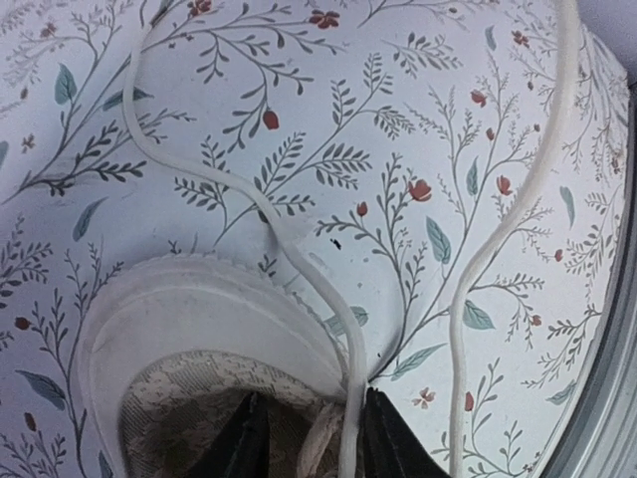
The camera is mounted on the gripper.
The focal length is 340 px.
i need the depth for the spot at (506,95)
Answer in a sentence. In this image, the depth of the spot at (506,95) is roughly 18.6 cm.
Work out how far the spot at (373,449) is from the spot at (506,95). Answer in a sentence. The spot at (506,95) lies at a distance from the spot at (373,449) of about 21.4 cm.
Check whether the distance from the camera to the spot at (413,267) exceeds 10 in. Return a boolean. False
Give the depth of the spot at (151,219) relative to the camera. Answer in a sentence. The estimated depth of the spot at (151,219) from the camera is 13.7 cm.
